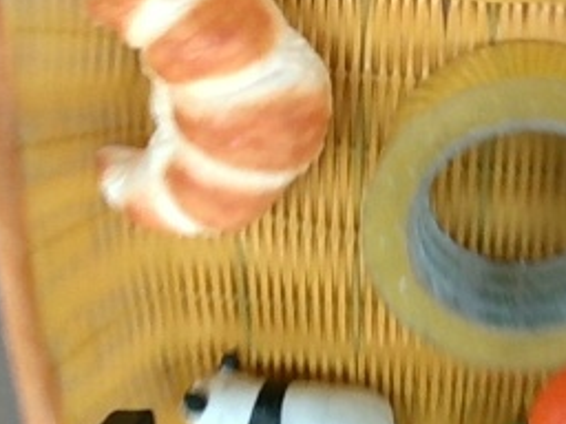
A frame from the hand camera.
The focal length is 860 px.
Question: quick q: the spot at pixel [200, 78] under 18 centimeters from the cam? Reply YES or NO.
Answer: NO

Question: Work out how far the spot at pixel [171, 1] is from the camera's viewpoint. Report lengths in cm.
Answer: ~26.7 centimeters

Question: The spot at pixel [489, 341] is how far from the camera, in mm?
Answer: ~304 millimeters

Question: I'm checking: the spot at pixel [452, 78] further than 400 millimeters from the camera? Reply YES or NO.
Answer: NO

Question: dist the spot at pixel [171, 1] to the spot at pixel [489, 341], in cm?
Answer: ~15.9 centimeters

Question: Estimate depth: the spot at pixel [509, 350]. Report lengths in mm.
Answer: ~304 millimeters

